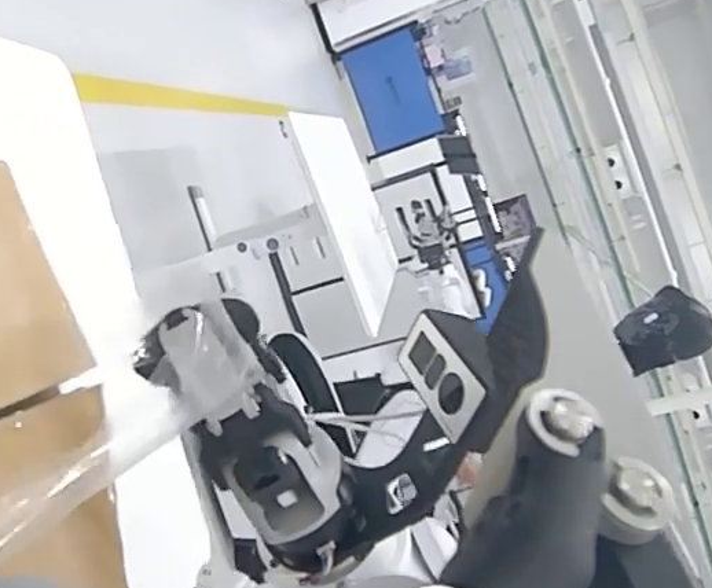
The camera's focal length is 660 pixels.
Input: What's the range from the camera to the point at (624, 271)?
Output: approximately 7.62 m
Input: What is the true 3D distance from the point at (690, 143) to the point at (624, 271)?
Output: approximately 1.44 m
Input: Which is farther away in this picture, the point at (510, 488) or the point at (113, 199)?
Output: the point at (113, 199)
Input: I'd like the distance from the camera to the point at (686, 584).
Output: approximately 0.08 m
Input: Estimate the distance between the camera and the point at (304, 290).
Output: approximately 3.27 m
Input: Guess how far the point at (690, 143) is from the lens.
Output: approximately 6.98 m
